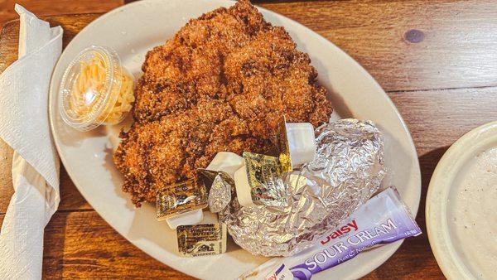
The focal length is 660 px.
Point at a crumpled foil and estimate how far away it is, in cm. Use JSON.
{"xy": [316, 193], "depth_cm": 48.3}
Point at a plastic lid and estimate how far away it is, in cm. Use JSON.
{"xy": [89, 88], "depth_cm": 52.5}
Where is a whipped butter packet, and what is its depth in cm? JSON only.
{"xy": [201, 239], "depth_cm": 50.4}
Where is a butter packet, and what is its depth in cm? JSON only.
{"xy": [283, 146], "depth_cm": 48.0}
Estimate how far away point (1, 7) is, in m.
0.586
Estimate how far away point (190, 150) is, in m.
0.503
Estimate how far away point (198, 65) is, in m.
0.516
